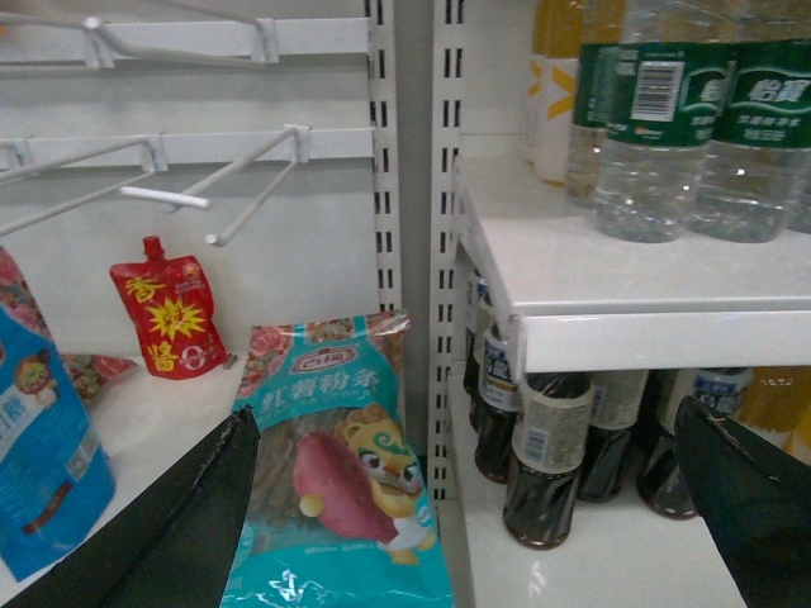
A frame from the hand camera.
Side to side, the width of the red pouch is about 0.093 metres.
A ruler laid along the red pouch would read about 0.173 metres.
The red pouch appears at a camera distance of 0.585 metres.
